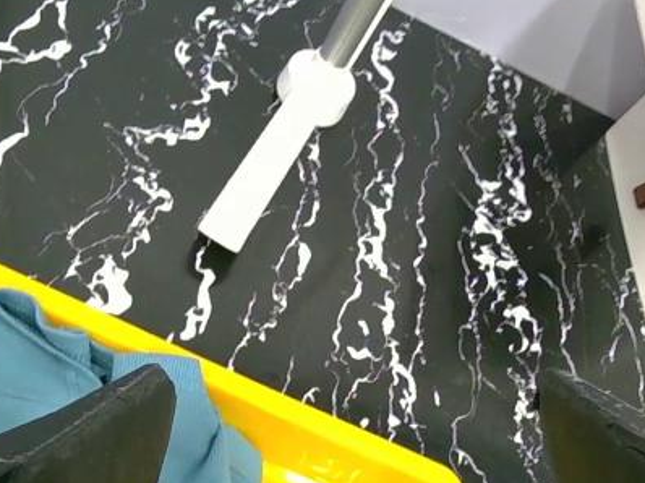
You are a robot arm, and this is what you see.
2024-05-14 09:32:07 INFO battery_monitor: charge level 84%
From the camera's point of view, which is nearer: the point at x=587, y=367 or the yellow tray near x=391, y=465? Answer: the yellow tray near x=391, y=465
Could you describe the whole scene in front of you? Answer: I'm looking down at a black surface with white marble-like veins running across it. A white bar joined to a shiny metal tube rests on it, and a bright yellow container holding blue fabric is in the near left part of the view. Dark gripper fingers show at the two lower corners.
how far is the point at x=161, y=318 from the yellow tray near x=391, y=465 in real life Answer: roughly 0.162 m
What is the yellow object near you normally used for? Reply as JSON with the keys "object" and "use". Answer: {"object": "yellow container", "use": "holding or carrying items"}
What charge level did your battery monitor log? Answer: The battery monitor logged a charge level of 84%.
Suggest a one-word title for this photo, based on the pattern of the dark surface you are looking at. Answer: Marbled
